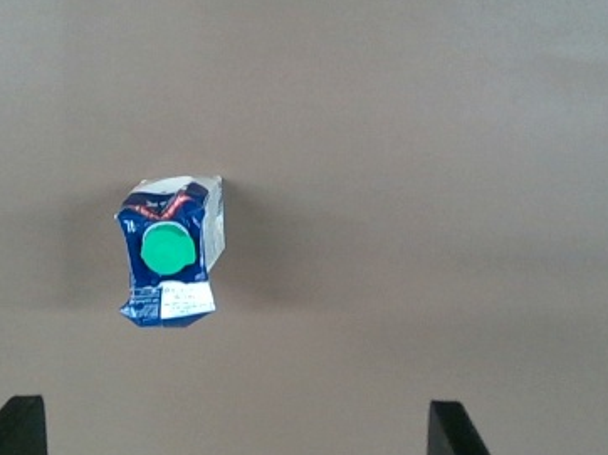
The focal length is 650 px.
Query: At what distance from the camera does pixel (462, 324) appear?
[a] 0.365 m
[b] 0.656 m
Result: [b]
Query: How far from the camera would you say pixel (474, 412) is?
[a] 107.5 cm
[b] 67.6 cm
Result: [b]
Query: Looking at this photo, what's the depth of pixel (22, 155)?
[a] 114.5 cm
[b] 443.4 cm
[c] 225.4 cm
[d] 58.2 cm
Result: [d]
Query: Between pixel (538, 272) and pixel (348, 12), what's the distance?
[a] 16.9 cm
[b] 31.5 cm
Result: [b]
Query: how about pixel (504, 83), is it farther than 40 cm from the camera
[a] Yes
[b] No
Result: [a]
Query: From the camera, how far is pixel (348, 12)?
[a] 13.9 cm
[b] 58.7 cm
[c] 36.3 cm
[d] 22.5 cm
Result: [b]
